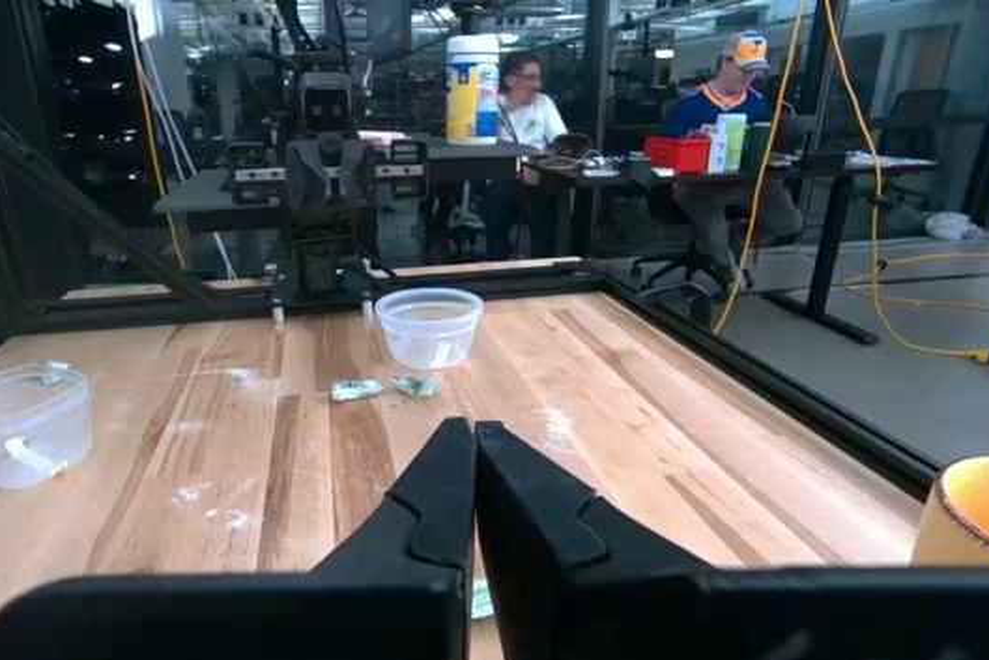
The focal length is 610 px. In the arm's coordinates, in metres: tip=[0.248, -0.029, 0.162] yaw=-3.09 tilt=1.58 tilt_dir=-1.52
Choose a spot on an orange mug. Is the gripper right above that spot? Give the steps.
Orange mug: pixel (961, 539)
Where the gripper would land: below the image
Gap right in the image ≈ 0.173 m
Gap up in the image ≈ 0.076 m
Image right, in the arm's axes = (cos(yaw), sin(yaw)) = (cos(-3.09), sin(-3.09)) = (-0.999, -0.052)
Image up, in the arm's axes = (-sin(yaw), cos(yaw)) = (0.052, -0.999)
Move = gap right × image right + gap up × image up = 0.173 × (-0.999, -0.052) + 0.076 × (0.052, -0.999) = (-0.169, -0.085) m
Goal = tip + move = (0.248, -0.029) + (-0.169, -0.085) = (0.079, -0.114) m
Length of the move = √((-0.169)² + (-0.085)²) = 0.189 m
Lined up (within 0.02 m)? 0.189 ≥ 0.02, so no
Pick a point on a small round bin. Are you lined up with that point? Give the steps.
Small round bin: pixel (14, 419)
Where the gripper would land: below the image
Gap right in the image ≈ -0.283 m
Gap up in the image ≈ 0.253 m
Image right, in the arm's axes = (cos(yaw), sin(yaw)) = (cos(-3.09), sin(-3.09)) = (-0.999, -0.052)
Image up, in the arm's axes = (-sin(yaw), cos(yaw)) = (0.052, -0.999)
Move = gap right × image right + gap up × image up = -0.283 × (-0.999, -0.052) + 0.253 × (0.052, -0.999) = (0.296, -0.238) m
Goal = tip + move = (0.248, -0.029) + (0.296, -0.238) = (0.544, -0.267) m
Length of the move = √(0.296² + (-0.238)²) = 0.380 m
Lined up (within 0.02 m)? 0.380 ≥ 0.02, so no
